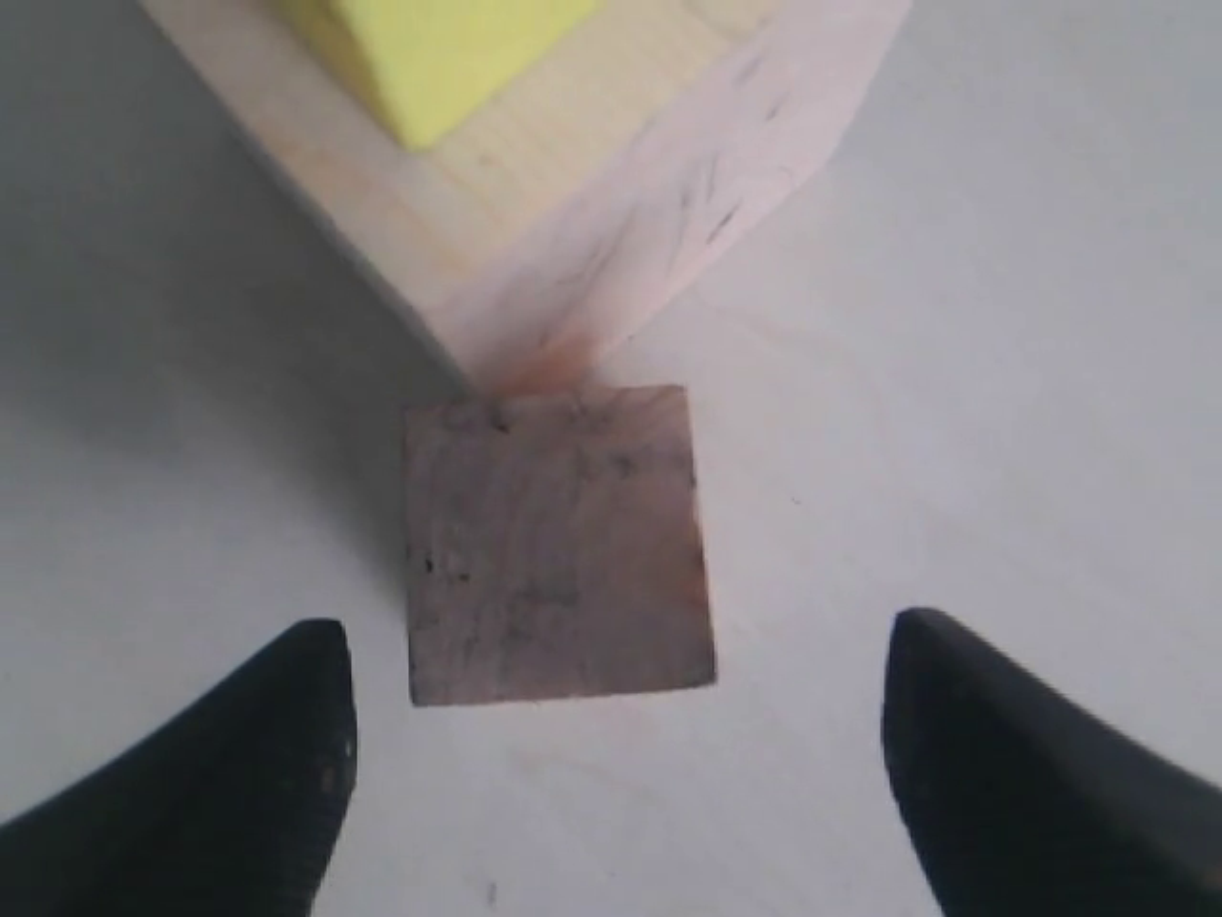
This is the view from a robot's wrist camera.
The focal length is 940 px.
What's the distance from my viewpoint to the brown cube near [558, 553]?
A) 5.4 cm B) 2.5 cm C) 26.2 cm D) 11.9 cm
D
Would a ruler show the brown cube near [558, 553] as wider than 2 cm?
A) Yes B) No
A
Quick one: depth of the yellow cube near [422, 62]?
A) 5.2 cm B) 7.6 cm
B
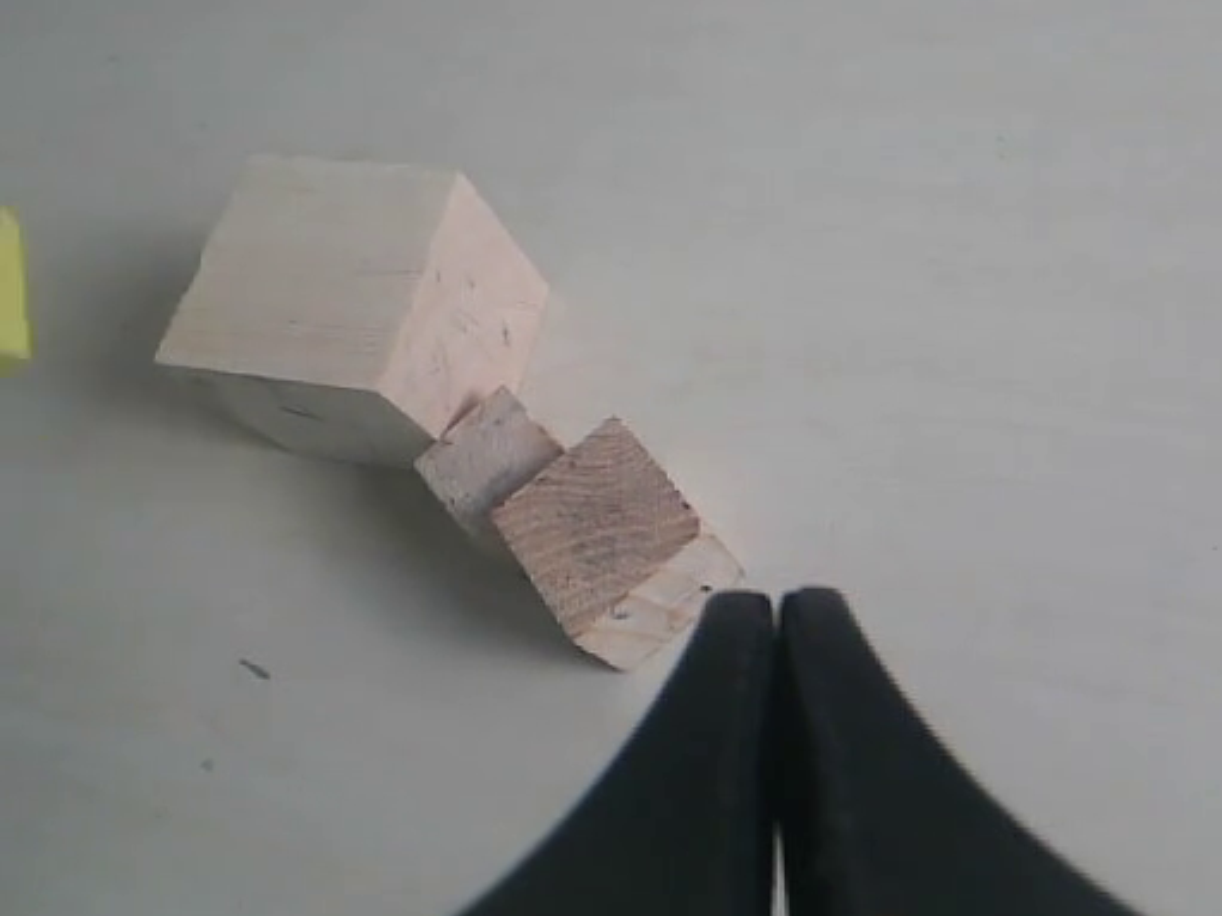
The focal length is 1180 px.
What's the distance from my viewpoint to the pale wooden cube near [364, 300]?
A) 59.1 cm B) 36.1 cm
B
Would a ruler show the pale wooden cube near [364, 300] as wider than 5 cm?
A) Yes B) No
A
